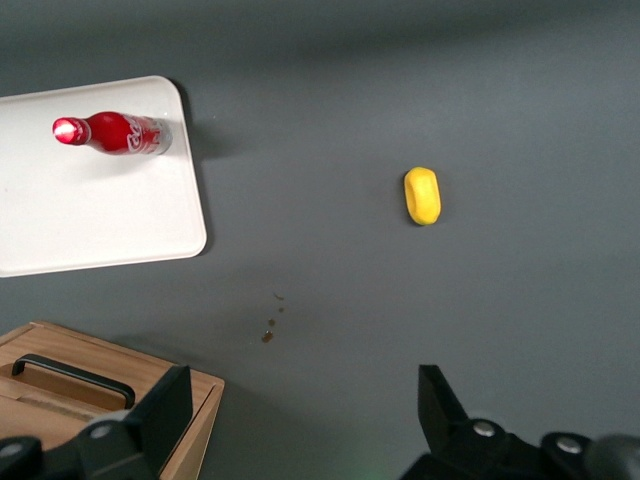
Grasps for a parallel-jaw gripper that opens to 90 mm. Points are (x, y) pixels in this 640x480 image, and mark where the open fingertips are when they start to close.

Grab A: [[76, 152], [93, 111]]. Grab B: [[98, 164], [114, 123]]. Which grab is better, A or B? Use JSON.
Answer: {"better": "A", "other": "slips"}

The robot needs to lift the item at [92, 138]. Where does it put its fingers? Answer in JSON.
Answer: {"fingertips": [[94, 109], [95, 155]]}

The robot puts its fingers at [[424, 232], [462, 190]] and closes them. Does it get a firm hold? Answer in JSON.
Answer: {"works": false, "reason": "slips"}

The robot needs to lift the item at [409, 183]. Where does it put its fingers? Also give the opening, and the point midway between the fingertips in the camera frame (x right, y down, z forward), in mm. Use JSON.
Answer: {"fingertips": [[399, 199], [442, 192]], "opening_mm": 62, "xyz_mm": [137, -64, 550]}

